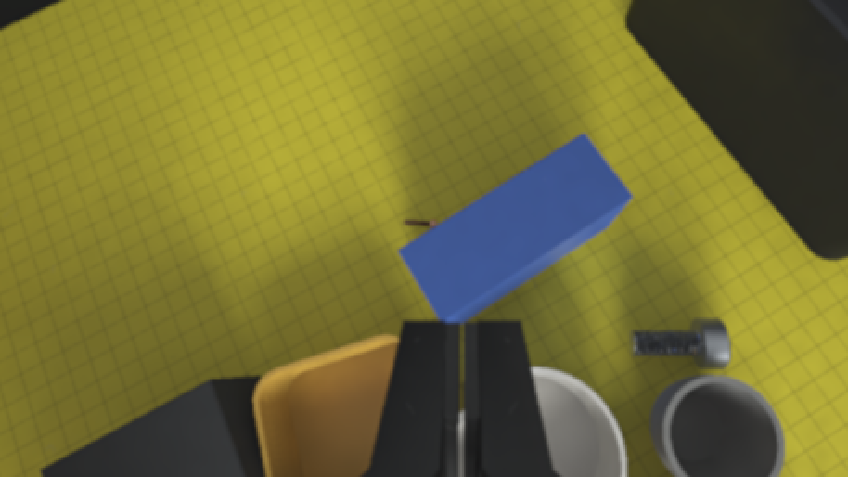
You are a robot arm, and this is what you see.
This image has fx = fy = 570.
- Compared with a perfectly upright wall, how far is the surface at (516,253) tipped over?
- 90°.
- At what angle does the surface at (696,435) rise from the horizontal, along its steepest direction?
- 0°.
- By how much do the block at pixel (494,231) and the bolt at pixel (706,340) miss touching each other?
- 0.05 m.
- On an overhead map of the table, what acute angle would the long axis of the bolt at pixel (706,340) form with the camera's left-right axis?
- 1°.
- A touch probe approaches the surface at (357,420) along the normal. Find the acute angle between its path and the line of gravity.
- 0°.
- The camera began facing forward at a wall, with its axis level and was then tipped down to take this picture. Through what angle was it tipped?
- 76°.
